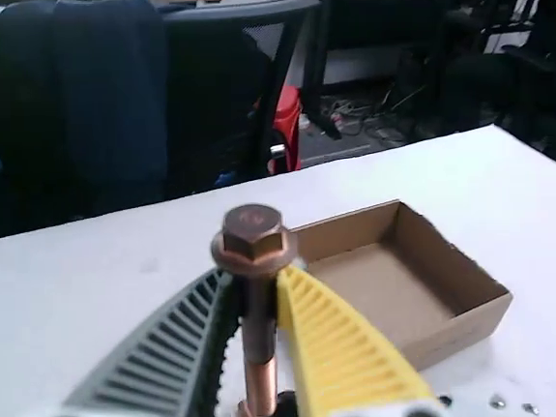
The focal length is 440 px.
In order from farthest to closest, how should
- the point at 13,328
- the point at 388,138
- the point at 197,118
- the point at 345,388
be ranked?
the point at 388,138 → the point at 197,118 → the point at 13,328 → the point at 345,388

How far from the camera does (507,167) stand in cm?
69.1

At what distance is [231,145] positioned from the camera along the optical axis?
69.6 cm

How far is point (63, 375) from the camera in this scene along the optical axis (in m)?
0.355

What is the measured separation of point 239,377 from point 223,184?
1.448ft

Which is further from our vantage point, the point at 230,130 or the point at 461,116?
the point at 461,116

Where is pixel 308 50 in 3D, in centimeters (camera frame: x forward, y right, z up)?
(228.6, 16.2, 82.7)

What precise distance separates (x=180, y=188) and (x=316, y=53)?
177.2 cm

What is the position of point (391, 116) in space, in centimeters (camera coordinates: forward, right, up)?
(241.7, 62.7, 50.9)

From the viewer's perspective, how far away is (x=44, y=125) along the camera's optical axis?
19.80 inches

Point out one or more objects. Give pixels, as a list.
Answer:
- bolt (250, 246)

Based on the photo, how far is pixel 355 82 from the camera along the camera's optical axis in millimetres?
2492

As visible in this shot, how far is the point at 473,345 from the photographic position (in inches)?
15.43

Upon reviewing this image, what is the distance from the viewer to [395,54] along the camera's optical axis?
2.518 meters

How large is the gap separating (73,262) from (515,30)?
1.800m

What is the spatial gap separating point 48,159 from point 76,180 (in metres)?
0.048

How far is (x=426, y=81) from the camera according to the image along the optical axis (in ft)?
6.961

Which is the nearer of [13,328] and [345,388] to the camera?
[345,388]
